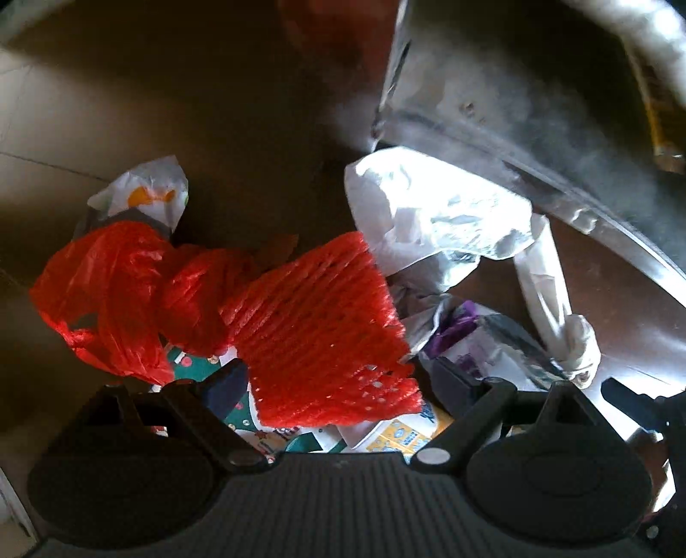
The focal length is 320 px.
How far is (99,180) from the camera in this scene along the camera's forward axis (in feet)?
0.66

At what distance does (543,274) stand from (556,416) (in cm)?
16.1

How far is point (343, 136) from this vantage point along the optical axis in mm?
192

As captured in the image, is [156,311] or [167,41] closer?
[156,311]

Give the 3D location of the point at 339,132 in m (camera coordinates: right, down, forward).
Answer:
(0.000, -0.099, 0.192)

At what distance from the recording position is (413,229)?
156 millimetres

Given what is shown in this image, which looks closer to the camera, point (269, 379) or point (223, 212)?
point (269, 379)

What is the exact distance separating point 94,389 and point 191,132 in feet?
0.79

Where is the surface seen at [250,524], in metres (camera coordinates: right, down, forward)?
(-0.015, 0.040, 0.041)

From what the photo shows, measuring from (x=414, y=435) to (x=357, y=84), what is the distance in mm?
225

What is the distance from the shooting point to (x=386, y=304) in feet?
0.39

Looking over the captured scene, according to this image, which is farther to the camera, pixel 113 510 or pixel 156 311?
pixel 156 311

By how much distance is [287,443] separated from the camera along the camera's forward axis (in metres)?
0.18

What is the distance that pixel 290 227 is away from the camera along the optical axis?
0.660 feet

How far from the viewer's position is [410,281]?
172mm

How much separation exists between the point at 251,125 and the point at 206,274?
110 mm

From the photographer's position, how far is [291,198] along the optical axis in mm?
199
